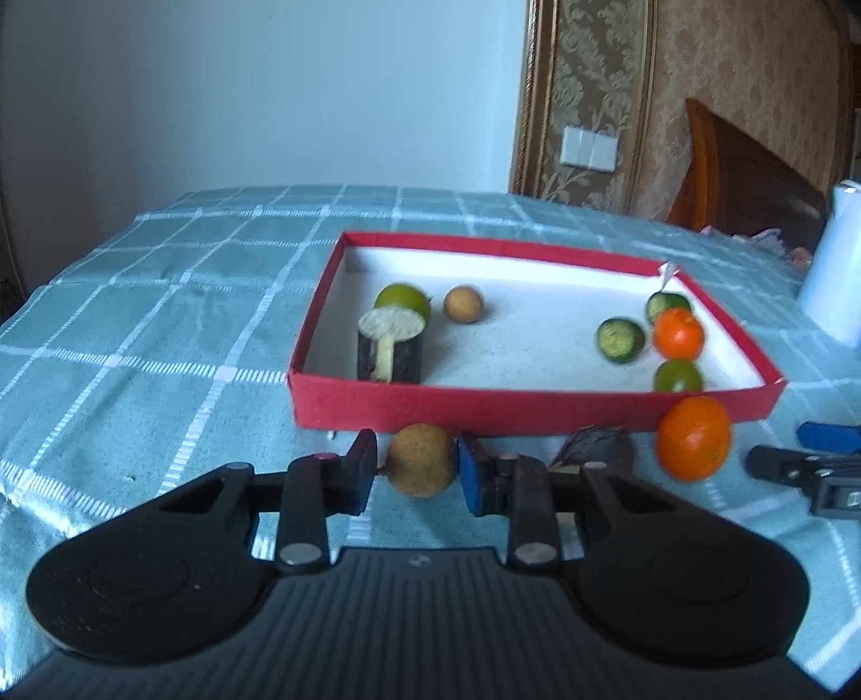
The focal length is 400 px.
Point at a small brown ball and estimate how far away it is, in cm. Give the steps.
Pixel: (464, 305)
Edge pixels: (443, 304), (483, 304)
Apparent size = 483 - 443 = 40 px
True size ≈ 2.6 cm
Depth = focal length × true size / apparent size = 400 × 2.6 / 40 = 26.0 cm
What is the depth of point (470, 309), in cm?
25.5
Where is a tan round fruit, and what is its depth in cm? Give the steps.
Pixel: (420, 460)
Edge pixels: (419, 424), (419, 497)
Apparent size = 497 - 424 = 73 px
True size ≈ 2.8 cm
Depth = focal length × true size / apparent size = 400 × 2.8 / 73 = 15.3 cm
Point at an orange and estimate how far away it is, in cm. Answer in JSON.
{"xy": [694, 436], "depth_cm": 14.8}
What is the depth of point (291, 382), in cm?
16.5
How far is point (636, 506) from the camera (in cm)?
7.7
